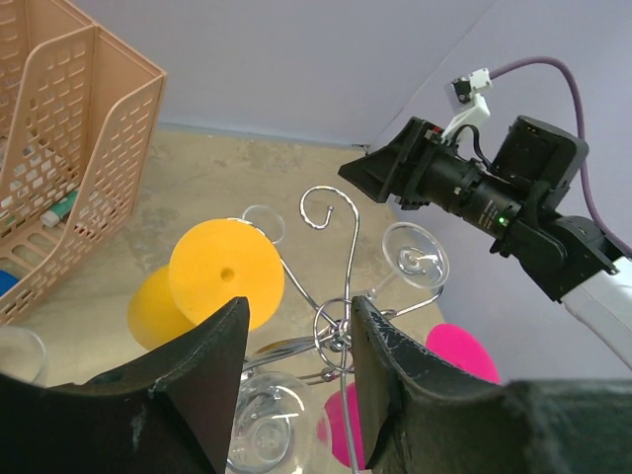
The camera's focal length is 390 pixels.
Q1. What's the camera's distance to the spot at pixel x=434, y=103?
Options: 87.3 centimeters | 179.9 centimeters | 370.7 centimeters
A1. 87.3 centimeters

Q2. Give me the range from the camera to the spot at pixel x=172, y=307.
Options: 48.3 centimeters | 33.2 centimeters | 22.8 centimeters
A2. 22.8 centimeters

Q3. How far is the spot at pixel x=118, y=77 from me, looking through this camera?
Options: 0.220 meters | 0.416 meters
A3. 0.416 meters

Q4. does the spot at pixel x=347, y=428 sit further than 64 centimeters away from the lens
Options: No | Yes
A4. No

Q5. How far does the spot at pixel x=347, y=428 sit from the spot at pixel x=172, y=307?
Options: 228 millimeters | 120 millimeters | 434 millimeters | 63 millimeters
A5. 228 millimeters

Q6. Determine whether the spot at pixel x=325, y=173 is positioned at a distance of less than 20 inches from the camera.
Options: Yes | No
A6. No

